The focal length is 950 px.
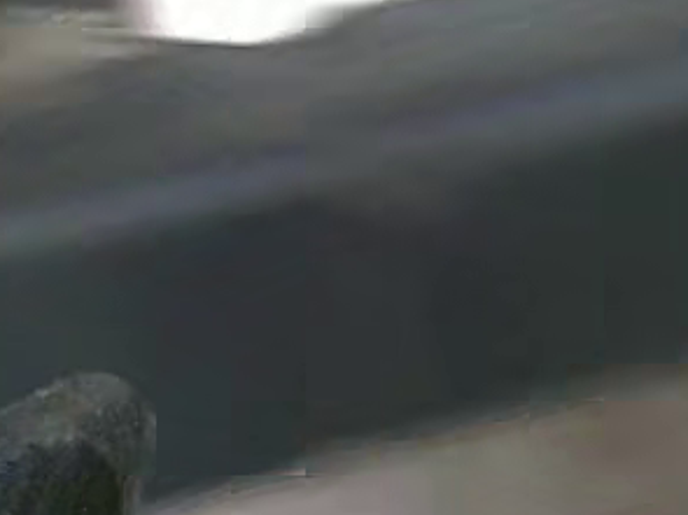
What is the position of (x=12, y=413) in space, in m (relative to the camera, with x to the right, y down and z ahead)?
(-0.031, 0.015, 0.088)

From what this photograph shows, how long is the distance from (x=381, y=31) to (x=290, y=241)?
0.13 metres

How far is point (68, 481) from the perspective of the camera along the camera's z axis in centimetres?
7.9

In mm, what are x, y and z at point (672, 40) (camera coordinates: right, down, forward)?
(104, -69, 294)

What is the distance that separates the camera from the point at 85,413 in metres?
0.09

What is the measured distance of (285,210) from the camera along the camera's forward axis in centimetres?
25.2

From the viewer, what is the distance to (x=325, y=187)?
0.837 ft

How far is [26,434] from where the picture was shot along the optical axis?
0.264 ft

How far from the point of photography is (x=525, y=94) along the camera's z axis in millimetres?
274

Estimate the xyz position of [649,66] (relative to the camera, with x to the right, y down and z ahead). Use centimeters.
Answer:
(9.2, -5.8, 28.0)

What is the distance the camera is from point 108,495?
8.8cm

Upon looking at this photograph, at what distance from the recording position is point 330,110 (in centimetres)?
28.6

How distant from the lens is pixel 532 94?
0.27 metres
